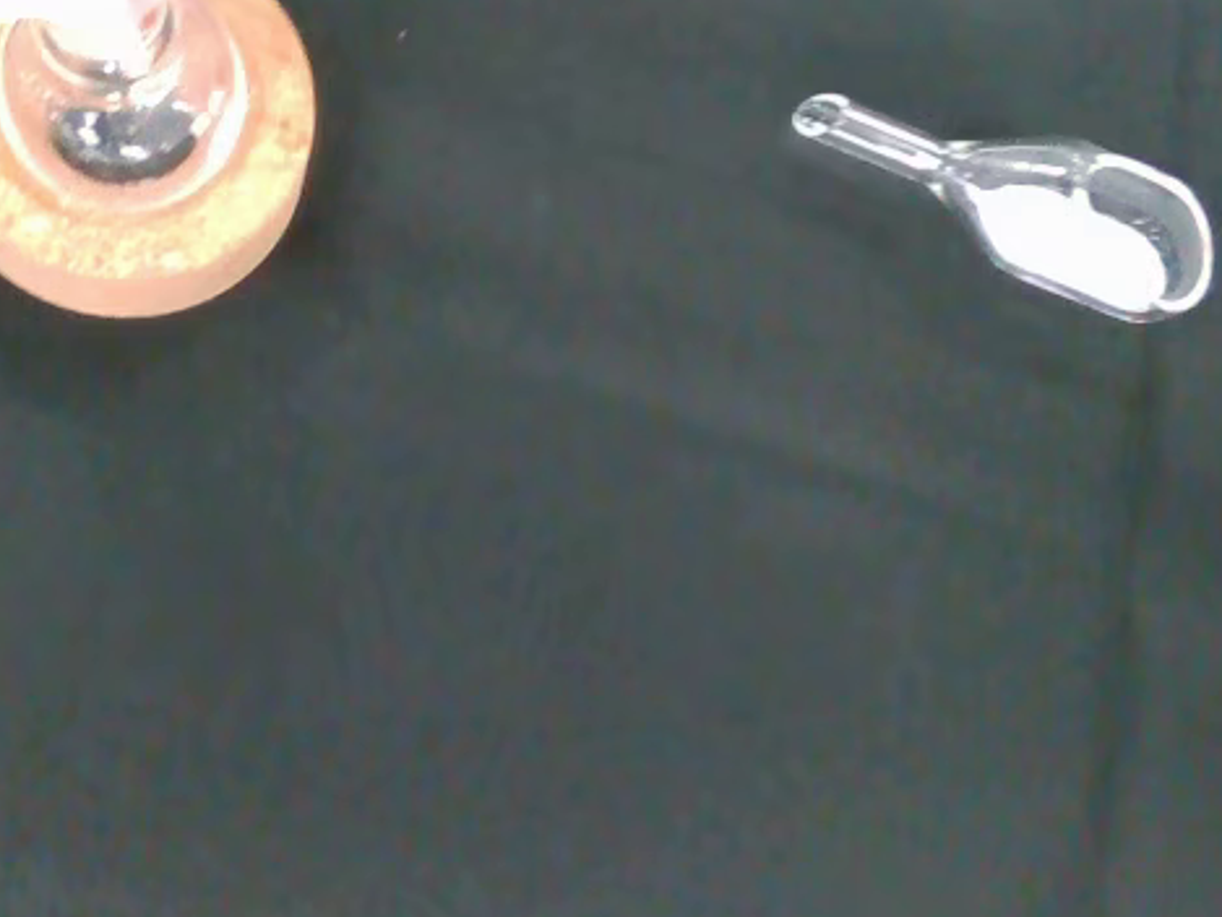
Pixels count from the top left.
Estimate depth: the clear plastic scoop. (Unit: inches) 15 in
